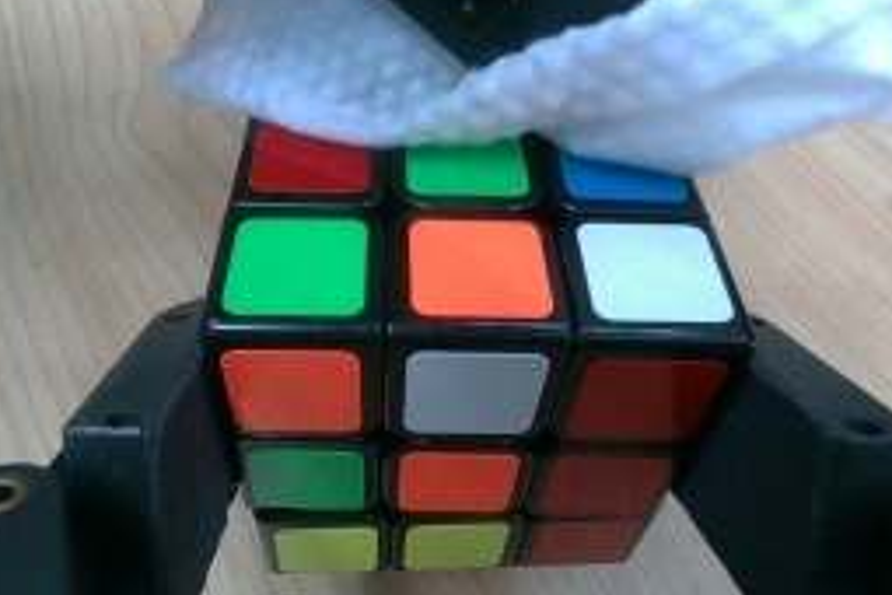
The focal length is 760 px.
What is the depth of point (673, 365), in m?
0.071
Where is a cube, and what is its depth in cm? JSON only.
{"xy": [473, 369], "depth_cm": 7.1}
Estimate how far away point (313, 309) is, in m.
0.069
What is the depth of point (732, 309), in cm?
7.1
